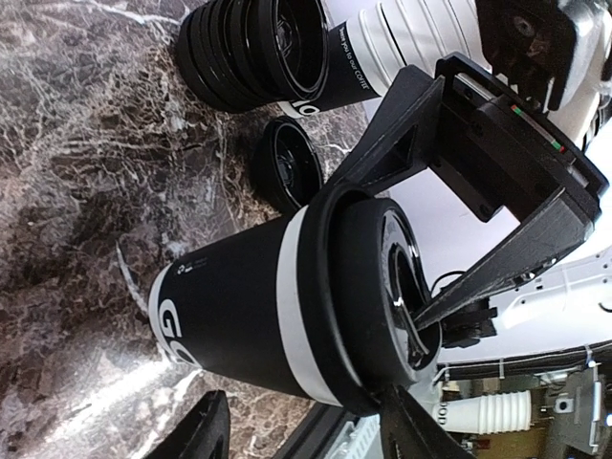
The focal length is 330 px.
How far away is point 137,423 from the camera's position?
13.3 centimetres

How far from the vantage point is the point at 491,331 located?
347 mm

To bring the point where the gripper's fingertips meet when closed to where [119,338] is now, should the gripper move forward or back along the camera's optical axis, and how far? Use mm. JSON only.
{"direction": "forward", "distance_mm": 46}

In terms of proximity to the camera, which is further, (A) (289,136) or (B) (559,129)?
(A) (289,136)

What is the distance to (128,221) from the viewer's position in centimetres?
15.6

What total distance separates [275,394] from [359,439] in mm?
159

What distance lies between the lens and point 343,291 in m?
0.09

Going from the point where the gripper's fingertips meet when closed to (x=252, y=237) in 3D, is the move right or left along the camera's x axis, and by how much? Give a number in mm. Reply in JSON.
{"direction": "left", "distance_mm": 19}

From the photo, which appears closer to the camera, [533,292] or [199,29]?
[199,29]

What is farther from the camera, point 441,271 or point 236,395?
point 441,271

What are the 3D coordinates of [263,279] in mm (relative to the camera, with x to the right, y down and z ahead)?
(-11, 15, 99)

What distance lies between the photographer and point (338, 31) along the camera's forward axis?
245 millimetres

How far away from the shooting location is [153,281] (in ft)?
0.53

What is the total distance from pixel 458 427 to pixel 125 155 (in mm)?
736

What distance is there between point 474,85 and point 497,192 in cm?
5.6

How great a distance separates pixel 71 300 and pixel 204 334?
0.226 ft

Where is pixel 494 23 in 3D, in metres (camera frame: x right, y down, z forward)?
(0.060, -0.063, 0.073)

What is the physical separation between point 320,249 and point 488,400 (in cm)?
68.8

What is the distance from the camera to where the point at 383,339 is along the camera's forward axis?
84 mm

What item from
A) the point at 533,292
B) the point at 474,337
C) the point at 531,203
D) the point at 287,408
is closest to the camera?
the point at 531,203

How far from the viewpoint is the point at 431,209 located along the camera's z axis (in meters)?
0.60

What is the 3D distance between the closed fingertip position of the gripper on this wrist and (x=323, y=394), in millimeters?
7

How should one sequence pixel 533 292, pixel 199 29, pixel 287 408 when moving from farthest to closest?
pixel 533 292 → pixel 287 408 → pixel 199 29

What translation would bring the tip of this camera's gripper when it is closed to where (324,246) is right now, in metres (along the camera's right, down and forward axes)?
(0.005, -0.050, 0.001)

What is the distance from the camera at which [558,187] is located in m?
0.10

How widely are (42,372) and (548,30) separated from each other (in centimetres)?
21.2

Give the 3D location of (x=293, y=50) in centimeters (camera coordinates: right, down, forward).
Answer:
(-0.3, -12.7, 20.8)
